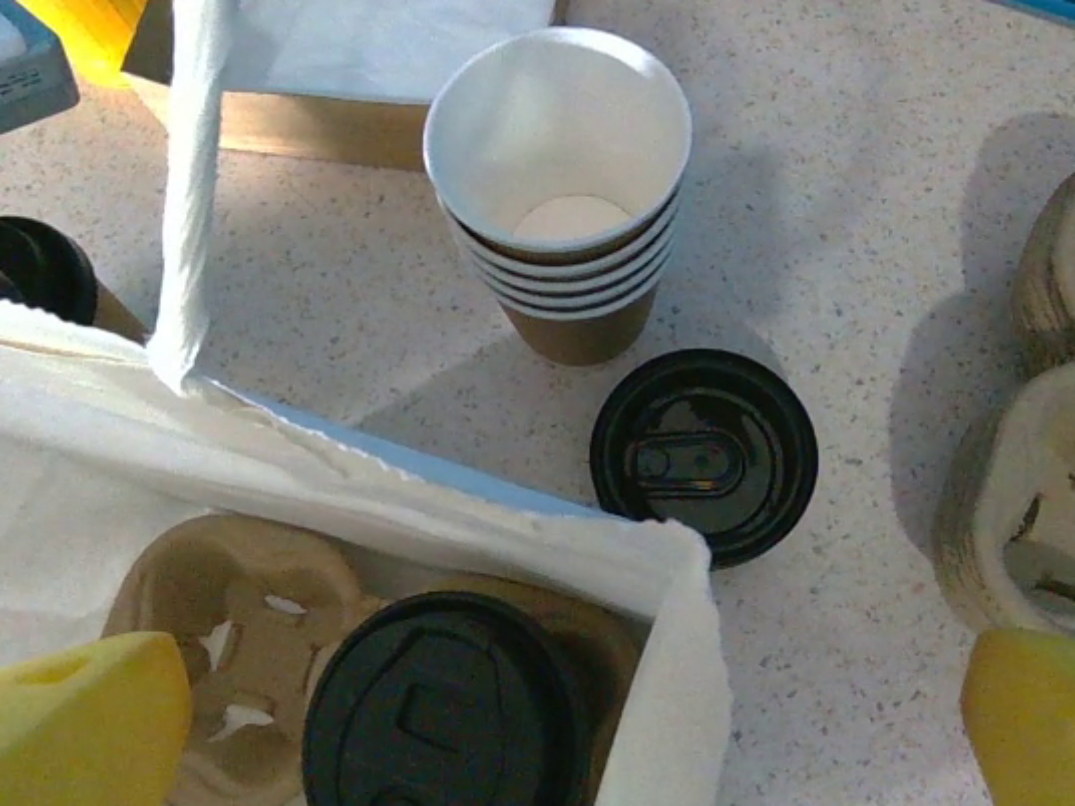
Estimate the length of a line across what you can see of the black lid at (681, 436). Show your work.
Actual size ≈ 8.8 cm
Edge pixels: (610, 399), (807, 502)
Apparent size = √((807 - 610)² + (502 - 399)²) = 222 px
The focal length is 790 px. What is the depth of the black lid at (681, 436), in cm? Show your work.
Distance from the camera = focal length · actual size / apparent size = 790 · 8.8 / 222 = 31.3 cm
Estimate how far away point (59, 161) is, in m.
0.453
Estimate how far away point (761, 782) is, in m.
0.309
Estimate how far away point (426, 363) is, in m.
0.387
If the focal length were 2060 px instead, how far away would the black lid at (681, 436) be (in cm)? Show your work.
Distance from the camera = focal length · actual size / apparent size = 2060 · 8.8 / 222 = 81.7 cm
